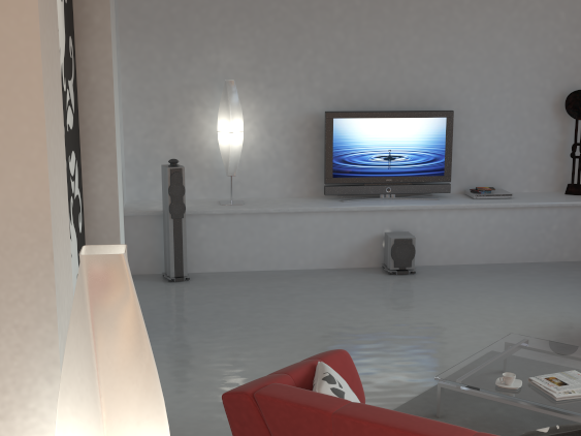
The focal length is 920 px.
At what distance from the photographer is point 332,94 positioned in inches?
380

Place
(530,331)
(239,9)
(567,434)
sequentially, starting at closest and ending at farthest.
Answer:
(567,434), (530,331), (239,9)

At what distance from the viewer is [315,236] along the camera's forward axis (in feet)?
30.5

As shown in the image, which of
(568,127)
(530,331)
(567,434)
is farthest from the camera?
(568,127)

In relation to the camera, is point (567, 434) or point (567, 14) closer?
point (567, 434)

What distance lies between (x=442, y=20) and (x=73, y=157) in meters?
5.78

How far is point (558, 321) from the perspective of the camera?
7.60m

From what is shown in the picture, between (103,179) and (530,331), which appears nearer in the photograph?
(103,179)

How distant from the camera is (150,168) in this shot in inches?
377

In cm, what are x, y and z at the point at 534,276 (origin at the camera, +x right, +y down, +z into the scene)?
(243, 58, 908)

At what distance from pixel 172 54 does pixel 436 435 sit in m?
6.51

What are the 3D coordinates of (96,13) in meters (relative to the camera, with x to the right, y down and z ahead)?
(-1.07, -1.12, 5.09)

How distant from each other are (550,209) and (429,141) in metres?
1.45

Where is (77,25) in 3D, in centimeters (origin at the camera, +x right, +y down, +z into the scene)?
(-117, -106, 509)

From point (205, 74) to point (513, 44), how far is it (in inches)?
129

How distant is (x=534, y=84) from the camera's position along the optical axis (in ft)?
32.5

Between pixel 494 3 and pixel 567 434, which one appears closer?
pixel 567 434

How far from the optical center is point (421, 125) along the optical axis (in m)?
9.60

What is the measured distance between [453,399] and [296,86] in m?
4.59

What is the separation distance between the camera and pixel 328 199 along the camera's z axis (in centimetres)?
964

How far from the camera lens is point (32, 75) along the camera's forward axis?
2.41 m

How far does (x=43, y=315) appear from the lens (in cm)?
254

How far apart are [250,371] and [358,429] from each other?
106 inches
